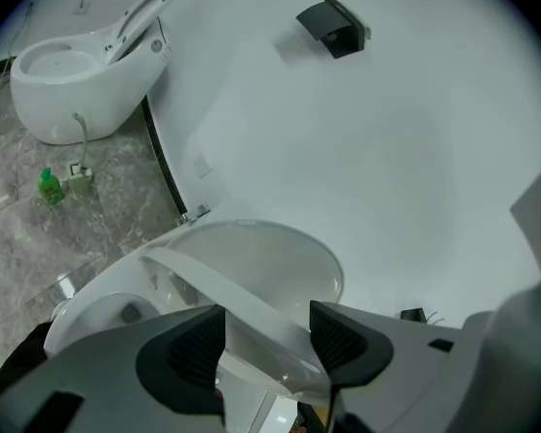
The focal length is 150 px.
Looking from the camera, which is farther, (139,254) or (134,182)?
(134,182)

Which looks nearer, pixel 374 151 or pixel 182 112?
pixel 374 151

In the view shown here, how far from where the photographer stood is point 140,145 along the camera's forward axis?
0.70 m

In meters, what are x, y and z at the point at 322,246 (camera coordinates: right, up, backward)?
(0.084, -0.048, -0.230)

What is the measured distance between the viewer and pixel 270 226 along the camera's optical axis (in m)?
0.24

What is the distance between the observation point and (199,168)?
0.66 metres

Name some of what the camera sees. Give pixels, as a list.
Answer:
- seat [196,277]

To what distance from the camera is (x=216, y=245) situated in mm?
268

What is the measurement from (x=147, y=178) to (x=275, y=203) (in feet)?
2.54

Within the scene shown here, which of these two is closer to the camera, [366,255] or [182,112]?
[366,255]

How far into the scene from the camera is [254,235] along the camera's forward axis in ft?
0.81

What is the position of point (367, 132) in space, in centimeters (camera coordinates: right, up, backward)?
(27.7, 24.8, -35.9)

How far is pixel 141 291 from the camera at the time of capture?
26.2 cm

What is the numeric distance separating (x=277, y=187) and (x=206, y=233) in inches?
13.12

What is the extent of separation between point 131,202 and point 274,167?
755 mm

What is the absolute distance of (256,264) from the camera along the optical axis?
26.2 centimetres

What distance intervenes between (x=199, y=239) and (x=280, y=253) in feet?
0.53

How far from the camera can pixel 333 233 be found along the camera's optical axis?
1.613 feet
